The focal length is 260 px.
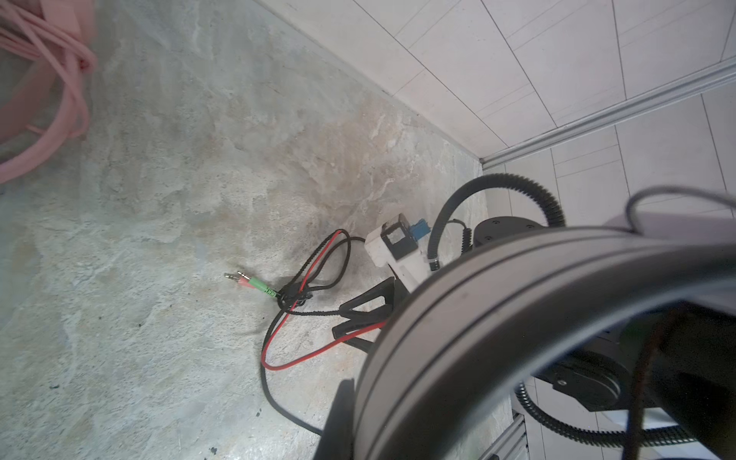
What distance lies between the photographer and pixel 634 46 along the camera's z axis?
1.565 feet

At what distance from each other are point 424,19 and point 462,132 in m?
0.360

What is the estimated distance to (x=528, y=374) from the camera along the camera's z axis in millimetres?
51

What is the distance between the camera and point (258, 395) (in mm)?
281

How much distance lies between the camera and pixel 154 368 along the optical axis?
0.227 metres

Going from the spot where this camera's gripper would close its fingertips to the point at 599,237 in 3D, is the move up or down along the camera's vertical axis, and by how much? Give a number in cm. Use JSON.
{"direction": "up", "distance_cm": 5.3}

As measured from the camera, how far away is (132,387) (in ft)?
0.707

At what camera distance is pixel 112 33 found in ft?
0.794

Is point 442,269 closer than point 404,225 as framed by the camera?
Yes

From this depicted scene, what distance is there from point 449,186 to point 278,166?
1.512 feet

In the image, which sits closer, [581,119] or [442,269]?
[442,269]

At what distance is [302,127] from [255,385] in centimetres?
31.8

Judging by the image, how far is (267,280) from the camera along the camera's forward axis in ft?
1.003

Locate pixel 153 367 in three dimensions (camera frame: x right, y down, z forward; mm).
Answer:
(-178, 100, 226)

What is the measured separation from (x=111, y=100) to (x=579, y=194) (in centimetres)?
94.5

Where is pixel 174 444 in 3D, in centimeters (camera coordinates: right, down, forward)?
(-16.1, 16.6, 22.8)

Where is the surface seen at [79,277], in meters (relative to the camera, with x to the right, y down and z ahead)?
(-0.221, 0.024, 0.205)

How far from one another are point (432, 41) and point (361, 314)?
0.459 meters

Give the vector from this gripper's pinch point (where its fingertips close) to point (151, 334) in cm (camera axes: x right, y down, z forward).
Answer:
(-18.1, 2.3, 13.5)

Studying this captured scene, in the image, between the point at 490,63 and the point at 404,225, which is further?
the point at 490,63

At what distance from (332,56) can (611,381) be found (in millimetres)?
529

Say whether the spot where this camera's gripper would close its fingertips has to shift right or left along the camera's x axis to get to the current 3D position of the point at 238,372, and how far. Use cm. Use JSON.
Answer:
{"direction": "left", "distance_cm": 12.3}

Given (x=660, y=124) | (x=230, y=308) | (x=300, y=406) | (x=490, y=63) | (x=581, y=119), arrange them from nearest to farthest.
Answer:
(x=230, y=308) < (x=300, y=406) < (x=490, y=63) < (x=660, y=124) < (x=581, y=119)

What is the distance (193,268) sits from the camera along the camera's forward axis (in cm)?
25.8

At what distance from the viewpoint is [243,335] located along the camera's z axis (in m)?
0.279

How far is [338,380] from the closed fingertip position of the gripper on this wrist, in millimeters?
286

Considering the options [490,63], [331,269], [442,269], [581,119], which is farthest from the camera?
[581,119]
